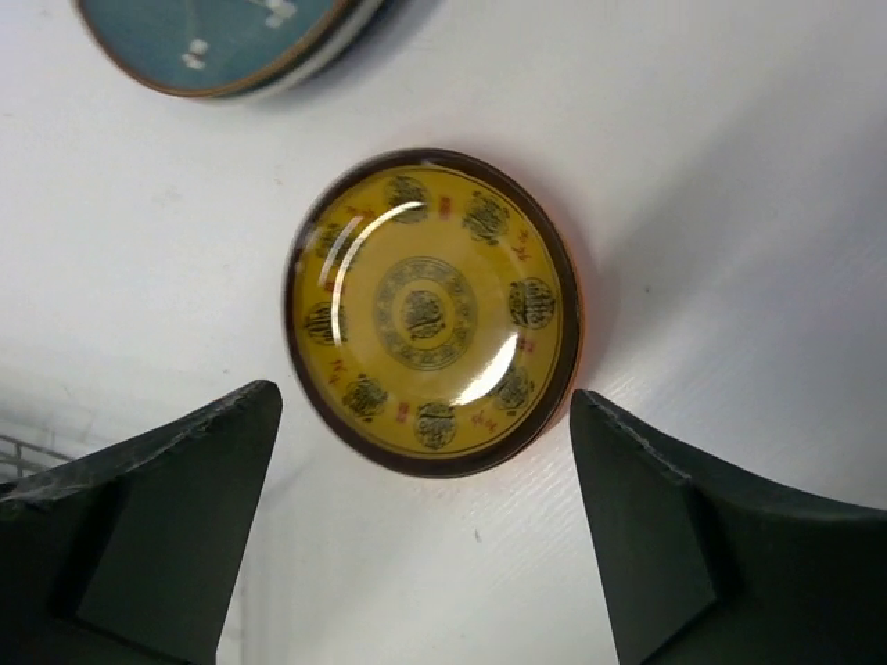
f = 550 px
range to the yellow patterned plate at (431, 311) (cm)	26
